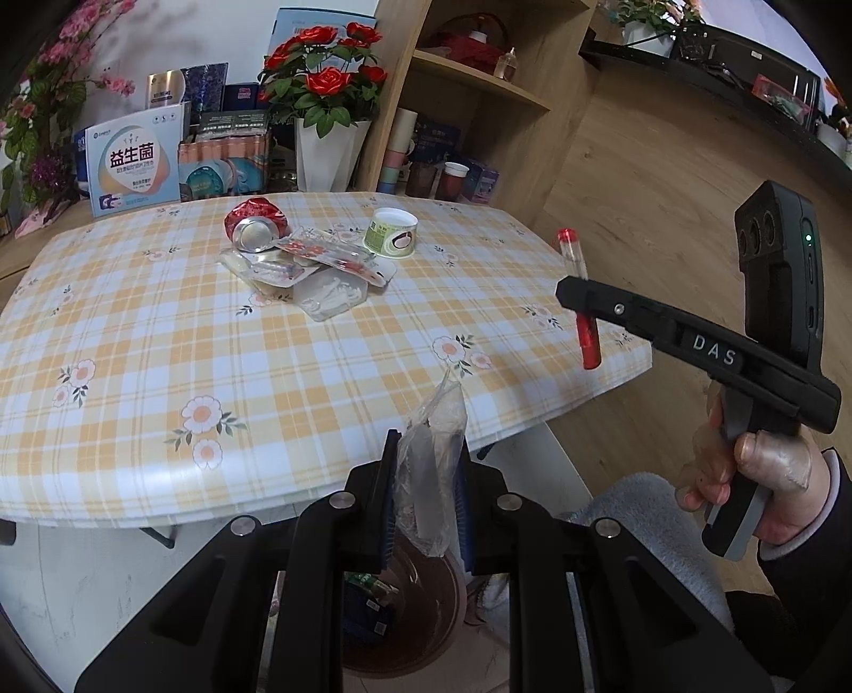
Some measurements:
How wide must the gripper open to fit around the small green cup? No need to be exact.
8 centimeters.

Tell me the distance between the small green cup seen at (392, 232) and the crushed red can seen at (255, 226). No need to be exact.
20 centimeters.

Not the pixel distance, the real one: how far is the brown trash bin seen at (426, 603) from the round table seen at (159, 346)? No need to be exact.
57 centimeters.

